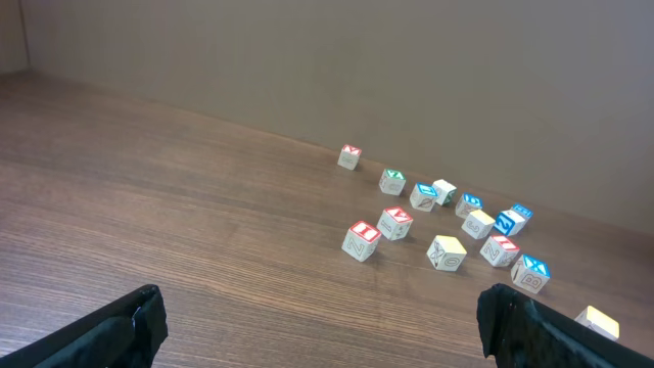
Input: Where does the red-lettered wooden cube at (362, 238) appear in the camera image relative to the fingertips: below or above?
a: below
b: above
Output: b
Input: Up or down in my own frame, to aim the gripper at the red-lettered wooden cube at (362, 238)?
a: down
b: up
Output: a
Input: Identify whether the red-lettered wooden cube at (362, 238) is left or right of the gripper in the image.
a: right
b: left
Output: a
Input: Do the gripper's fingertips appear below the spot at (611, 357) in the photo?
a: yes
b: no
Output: b
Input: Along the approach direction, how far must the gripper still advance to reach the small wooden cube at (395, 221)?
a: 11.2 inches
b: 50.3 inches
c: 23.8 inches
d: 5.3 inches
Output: a
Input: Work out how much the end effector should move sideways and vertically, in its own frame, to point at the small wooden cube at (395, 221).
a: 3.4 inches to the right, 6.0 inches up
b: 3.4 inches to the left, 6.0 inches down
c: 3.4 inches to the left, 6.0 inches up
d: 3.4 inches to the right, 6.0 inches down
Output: d
